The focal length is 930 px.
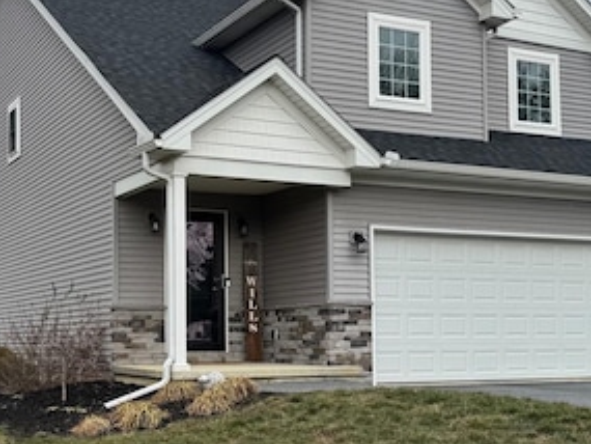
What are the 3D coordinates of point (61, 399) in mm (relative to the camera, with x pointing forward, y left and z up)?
(10567, 2729, -2064)

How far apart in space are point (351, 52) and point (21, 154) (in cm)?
628

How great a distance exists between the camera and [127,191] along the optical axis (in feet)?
39.1

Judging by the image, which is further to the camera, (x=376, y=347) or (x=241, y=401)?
(x=376, y=347)

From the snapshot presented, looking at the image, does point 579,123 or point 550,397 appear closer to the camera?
point 550,397

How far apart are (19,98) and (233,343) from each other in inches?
249

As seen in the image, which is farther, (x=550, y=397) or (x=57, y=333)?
(x=57, y=333)

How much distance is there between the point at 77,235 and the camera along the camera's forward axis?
13.5 m

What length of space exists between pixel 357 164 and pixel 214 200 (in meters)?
2.41

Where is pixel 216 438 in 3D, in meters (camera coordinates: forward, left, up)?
(7.84, 0.67, -1.85)

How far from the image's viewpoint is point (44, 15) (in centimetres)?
1449

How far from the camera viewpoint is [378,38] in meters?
13.7

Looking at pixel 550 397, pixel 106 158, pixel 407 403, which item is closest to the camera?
pixel 407 403

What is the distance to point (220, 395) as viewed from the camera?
30.1 feet

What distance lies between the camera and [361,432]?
25.1ft

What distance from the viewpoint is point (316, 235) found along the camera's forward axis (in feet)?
40.9

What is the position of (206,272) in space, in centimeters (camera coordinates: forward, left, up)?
(1319, 127, -72)

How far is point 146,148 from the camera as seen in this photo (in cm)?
1067

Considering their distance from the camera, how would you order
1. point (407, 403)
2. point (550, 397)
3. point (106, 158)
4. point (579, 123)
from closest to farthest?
point (407, 403) → point (550, 397) → point (106, 158) → point (579, 123)

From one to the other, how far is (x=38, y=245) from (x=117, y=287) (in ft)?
11.8

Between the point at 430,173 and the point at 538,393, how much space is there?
3192 mm

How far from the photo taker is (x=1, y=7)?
17.1m

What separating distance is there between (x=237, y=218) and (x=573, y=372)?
5.55 metres
